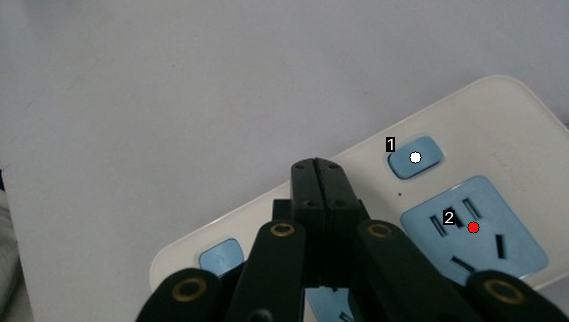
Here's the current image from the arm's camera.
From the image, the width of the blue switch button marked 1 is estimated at 0.012 m.
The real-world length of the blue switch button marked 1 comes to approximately 0.019 m.
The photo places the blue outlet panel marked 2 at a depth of 0.098 m.
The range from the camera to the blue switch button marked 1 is 0.108 m.
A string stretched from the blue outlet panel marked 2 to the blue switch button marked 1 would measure 0.030 m.
